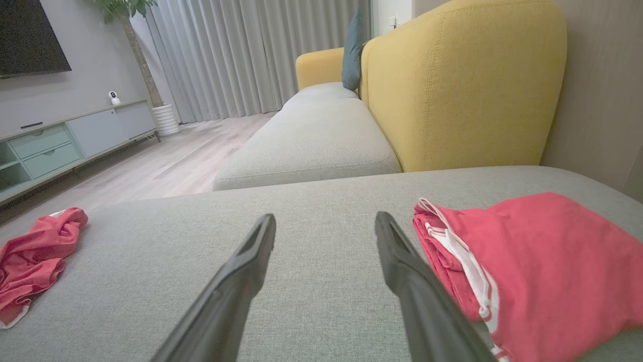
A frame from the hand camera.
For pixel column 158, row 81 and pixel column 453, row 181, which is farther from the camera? It's pixel column 158, row 81.
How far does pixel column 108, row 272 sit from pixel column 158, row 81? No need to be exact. Looks like 4.0 metres.
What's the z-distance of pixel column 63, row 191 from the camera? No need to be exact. About 1.9 metres from the camera.
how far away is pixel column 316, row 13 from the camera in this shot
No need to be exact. Maybe 3.2 metres.
